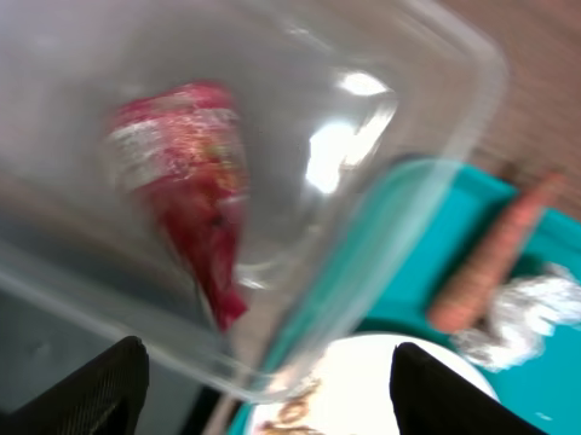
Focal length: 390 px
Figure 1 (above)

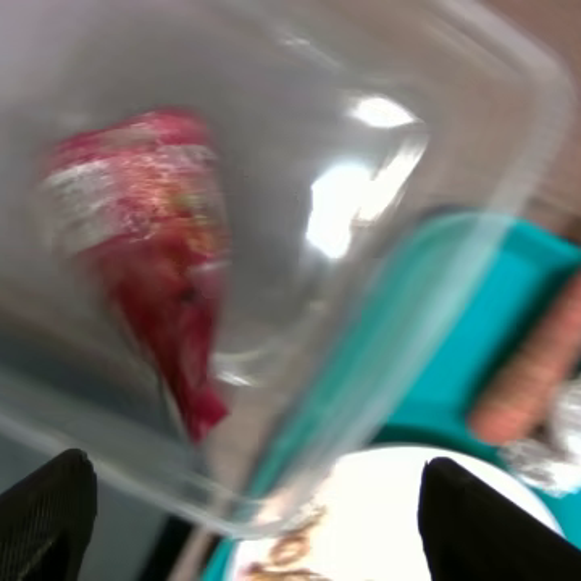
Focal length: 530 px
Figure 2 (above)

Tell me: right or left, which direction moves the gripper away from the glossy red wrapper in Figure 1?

right

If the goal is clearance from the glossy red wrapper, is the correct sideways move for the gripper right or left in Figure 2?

right

